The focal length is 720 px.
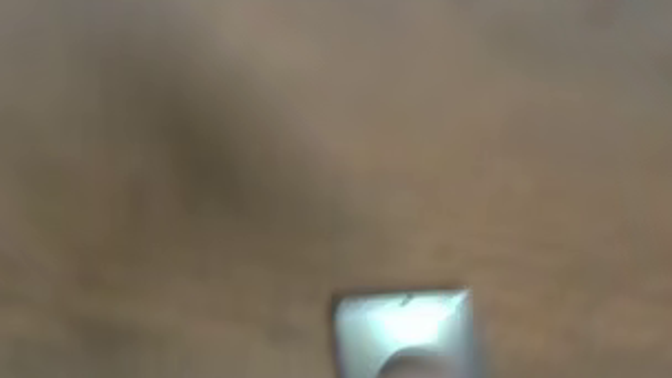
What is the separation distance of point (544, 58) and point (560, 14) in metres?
0.045

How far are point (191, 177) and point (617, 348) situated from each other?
0.872 ft

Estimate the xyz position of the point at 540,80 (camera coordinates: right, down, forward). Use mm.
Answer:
(136, -71, 488)

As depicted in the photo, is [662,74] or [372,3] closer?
[372,3]

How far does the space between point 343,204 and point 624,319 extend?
0.611 feet

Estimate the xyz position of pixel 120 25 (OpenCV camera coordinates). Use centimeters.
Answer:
(-11.9, -8.9, 40.5)

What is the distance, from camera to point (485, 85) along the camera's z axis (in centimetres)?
47.1

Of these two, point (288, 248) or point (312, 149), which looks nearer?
point (288, 248)

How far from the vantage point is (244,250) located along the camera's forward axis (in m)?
0.371

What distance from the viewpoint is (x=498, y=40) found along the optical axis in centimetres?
49.1

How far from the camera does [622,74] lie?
51.6 centimetres

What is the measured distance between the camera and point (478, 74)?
47.3 cm

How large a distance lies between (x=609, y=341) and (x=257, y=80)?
25.6 cm

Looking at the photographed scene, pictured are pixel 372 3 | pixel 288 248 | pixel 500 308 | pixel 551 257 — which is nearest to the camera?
pixel 288 248

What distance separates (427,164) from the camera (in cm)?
43.0

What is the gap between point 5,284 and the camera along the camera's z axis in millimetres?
328

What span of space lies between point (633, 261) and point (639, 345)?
0.055 metres

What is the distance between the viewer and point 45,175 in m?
0.356

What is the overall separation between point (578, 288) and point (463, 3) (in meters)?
0.205

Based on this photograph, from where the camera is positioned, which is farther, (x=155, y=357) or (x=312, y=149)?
(x=312, y=149)

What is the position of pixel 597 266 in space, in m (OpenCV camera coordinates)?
(0.161, 0.048, 0.439)

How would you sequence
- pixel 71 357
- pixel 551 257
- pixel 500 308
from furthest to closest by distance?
pixel 551 257, pixel 500 308, pixel 71 357

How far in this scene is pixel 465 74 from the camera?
469 mm
